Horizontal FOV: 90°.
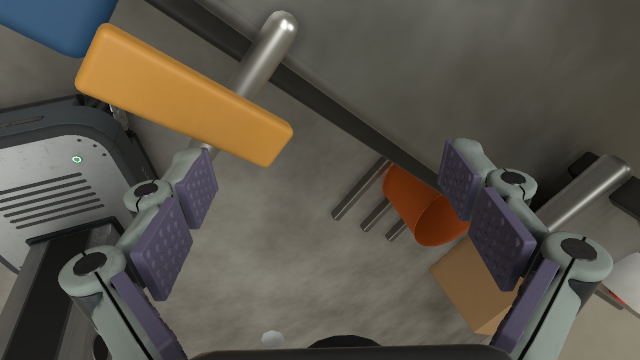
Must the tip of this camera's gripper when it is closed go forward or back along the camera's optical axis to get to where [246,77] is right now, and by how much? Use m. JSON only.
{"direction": "forward", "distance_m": 0.027}

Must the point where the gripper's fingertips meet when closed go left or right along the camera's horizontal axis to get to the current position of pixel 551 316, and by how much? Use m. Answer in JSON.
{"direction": "right", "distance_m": 0.049}

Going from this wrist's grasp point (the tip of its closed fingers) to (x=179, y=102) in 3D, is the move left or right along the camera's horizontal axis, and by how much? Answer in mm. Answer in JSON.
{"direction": "left", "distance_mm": 55}

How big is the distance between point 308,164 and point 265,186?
0.20 meters

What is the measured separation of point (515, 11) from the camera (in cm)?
21.9

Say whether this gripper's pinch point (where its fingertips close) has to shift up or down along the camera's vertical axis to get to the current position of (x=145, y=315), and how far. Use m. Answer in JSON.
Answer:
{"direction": "down", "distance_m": 0.036}

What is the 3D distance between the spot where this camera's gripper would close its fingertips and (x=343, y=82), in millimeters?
91

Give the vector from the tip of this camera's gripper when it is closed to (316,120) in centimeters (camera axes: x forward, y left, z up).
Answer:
(108.2, 1.6, 22.1)

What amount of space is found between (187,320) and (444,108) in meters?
1.84

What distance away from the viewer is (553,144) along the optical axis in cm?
33.1

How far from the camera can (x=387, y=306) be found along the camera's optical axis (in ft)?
7.89

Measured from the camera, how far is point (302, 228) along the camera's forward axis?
156.5 cm

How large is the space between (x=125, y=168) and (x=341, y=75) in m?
0.81

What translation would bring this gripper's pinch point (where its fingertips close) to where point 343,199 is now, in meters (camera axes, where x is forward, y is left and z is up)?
(1.382, -0.108, -0.098)

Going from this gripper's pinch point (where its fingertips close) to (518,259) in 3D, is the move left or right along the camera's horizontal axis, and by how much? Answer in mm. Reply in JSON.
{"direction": "right", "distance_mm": 53}

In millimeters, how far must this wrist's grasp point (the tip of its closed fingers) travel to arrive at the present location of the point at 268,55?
69

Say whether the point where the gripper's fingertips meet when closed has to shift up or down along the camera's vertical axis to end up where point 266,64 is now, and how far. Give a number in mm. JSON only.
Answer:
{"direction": "up", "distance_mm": 54}

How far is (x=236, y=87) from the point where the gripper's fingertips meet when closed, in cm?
7.1

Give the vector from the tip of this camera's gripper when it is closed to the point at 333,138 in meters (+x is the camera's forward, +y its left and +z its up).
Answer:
(1.160, -0.052, 0.163)

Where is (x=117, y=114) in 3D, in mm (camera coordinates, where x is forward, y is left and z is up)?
(891, 563, 182)
